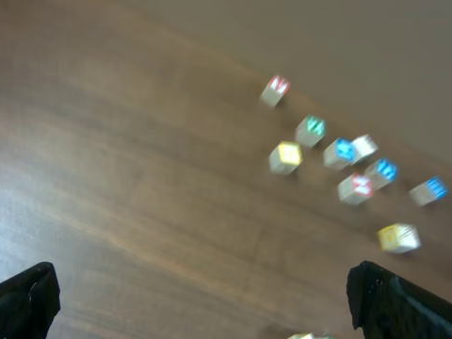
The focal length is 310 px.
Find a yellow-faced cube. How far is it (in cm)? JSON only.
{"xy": [286, 154], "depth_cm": 42.5}
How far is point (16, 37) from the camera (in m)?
0.42
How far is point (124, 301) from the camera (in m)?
0.30
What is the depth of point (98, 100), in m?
0.41
